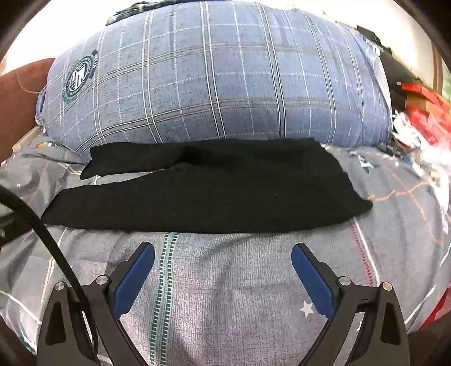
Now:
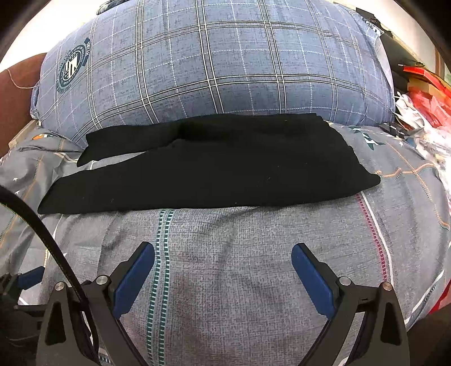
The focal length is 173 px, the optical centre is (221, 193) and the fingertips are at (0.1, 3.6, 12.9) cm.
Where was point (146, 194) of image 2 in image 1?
[152, 216]
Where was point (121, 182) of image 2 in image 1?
[126, 202]
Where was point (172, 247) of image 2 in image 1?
[175, 269]
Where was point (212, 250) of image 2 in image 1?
[212, 272]
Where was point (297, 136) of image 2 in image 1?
[295, 162]
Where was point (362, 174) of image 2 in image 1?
[355, 200]
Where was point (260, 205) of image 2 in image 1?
[257, 231]
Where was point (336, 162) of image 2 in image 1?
[331, 189]
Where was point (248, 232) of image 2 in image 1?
[245, 256]
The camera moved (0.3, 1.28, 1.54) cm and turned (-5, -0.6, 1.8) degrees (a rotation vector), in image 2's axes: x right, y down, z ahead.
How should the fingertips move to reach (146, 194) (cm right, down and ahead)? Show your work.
Same point in image 1: (152, 216)
Lens distortion: small
With the camera's turn undone = (152, 216) rotated by (5, 0.6, -1.8) degrees = (155, 203)
Parallax in x = 155 − 146 = 9 px, too small to triangulate
Depth by eye ≈ 19.1 cm
Right of the camera ≈ -8.8 cm
Down from the camera ≈ 0.1 cm
Offset = (right, down, depth) − fingertips = (-8.8, 0.1, 19.1) − (0.1, 3.6, 12.9) = (-8.9, -3.5, 6.2) cm
Between the fingers? no
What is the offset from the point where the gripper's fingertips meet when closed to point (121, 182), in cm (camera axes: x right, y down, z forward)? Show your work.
Same point in image 1: (126, 202)
Lens distortion: too large to triangulate
Depth by eye ≈ 21.1 cm
Right of the camera ≈ -13.9 cm
Down from the camera ≈ -1.5 cm
Offset = (right, down, depth) − fingertips = (-13.9, -1.5, 21.1) − (0.1, 3.6, 12.9) = (-14.0, -5.1, 8.2) cm
Between the fingers? no
